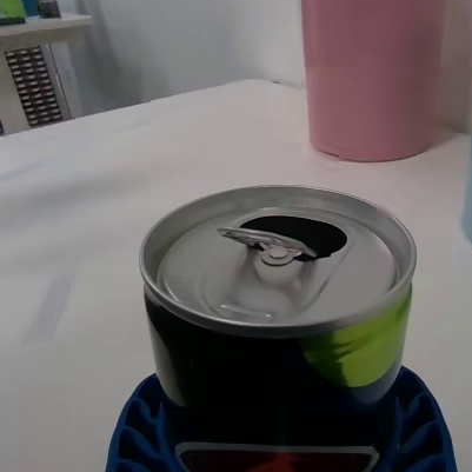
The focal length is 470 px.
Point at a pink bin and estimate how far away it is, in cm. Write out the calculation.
Pixel: (371, 41)
Edges: (304, 51), (441, 43)
Span in the image = √((441 − 304)² + (51 − 43)²) = 137 px
Physical span ≈ 14.6 cm
Depth = focal length × physical span / span in the image = 470 × 14.6 / 137 = 50.1 cm
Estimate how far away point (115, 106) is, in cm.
203.3
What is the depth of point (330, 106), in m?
0.510
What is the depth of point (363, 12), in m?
0.445
